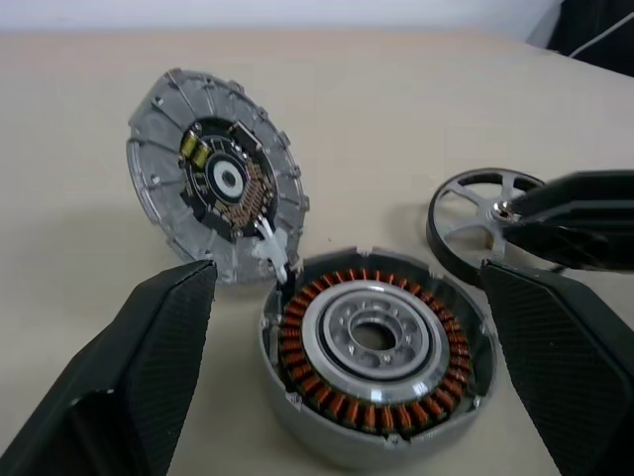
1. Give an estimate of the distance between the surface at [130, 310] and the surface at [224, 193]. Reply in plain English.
Straight-line distance, the surface at [130, 310] to the surface at [224, 193]: 9.5 centimeters.
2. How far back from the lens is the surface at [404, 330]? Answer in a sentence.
The distance between the lens and the surface at [404, 330] is 15.4 centimeters.
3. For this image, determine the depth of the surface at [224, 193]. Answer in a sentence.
The surface at [224, 193] appears at a camera distance of 16.0 centimeters.
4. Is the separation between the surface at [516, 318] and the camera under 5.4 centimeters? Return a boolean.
false
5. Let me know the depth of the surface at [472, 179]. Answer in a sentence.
From the viewpoint of this photo, the surface at [472, 179] is 24.0 centimeters away.
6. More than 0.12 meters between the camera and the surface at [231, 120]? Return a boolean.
true
